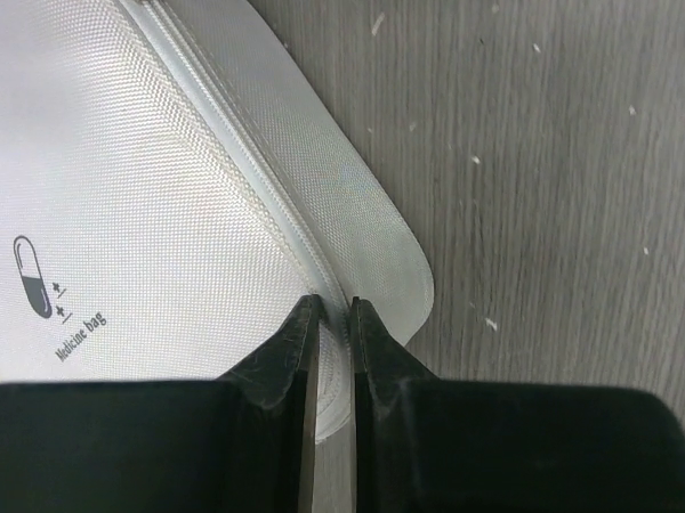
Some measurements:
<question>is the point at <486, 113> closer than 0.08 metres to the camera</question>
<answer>no</answer>
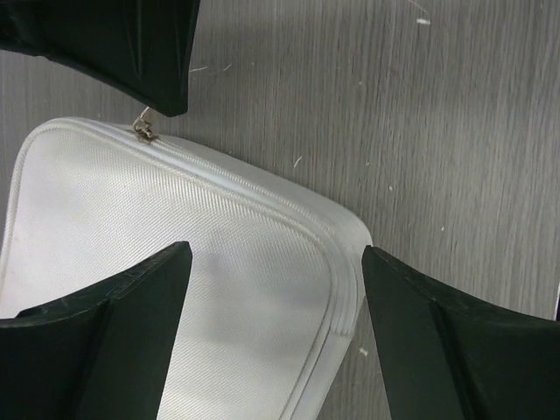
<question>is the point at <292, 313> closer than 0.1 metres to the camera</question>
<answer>no</answer>
